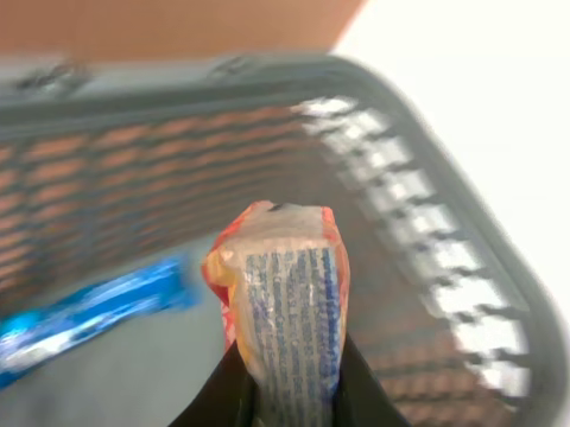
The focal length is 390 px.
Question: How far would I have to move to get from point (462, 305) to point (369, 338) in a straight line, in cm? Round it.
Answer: The distance is about 11 cm.

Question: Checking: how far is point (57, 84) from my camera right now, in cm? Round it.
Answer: About 20 cm from the camera.

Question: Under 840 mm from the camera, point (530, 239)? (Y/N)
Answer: Y

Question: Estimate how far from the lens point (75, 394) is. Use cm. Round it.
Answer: Point (75, 394) sits about 33 cm away.

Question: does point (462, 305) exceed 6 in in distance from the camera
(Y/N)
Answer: Y

